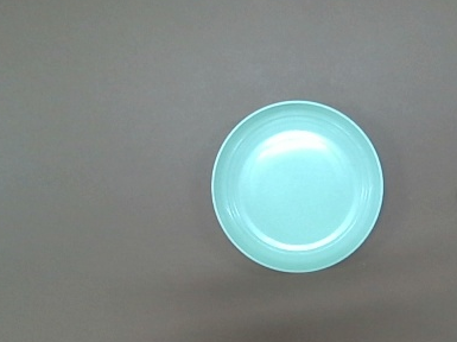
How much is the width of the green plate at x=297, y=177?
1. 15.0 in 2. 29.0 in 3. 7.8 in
3

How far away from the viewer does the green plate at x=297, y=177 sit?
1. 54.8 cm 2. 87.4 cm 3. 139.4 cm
1

